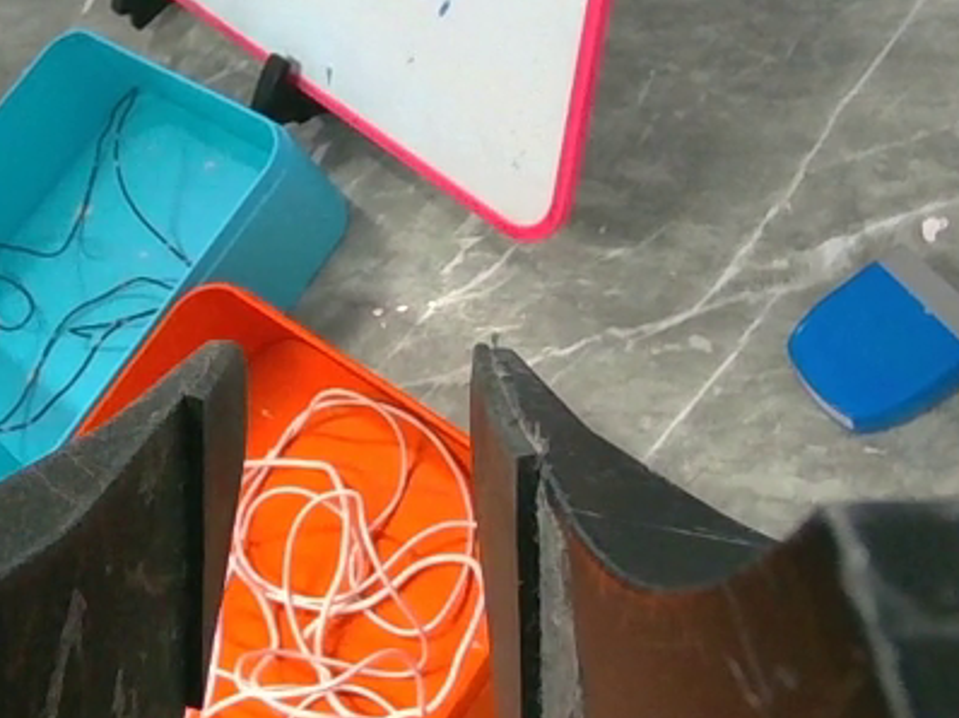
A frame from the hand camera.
1. When the small blue block at pixel [892, 340] is dragged toward the photo's centre, which side of it trails, right or left?
[1] right [2] left
1
2. If every pixel's y were replaced by height minus y, which side would the small blue block at pixel [892, 340] land on, right or left?
[1] left [2] right
2
